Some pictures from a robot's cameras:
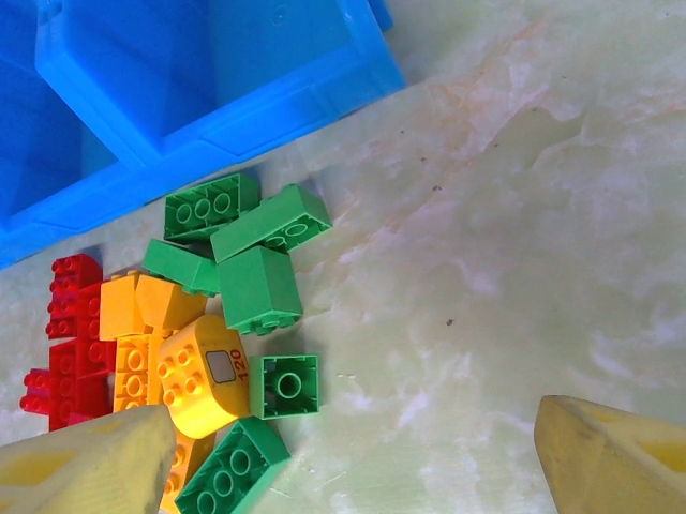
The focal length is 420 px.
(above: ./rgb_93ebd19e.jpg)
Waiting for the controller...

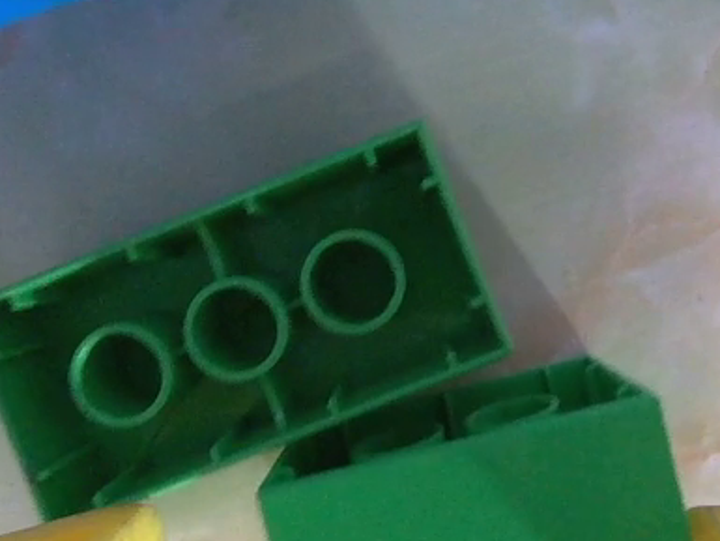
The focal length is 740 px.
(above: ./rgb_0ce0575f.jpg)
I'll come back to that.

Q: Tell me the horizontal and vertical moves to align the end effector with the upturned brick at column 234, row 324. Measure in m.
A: left: 0.027 m and up: 0.014 m
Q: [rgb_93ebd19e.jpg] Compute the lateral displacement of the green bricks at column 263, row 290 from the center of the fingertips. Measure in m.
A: left: 0.046 m
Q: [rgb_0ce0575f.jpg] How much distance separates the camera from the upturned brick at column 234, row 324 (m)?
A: about 0.105 m
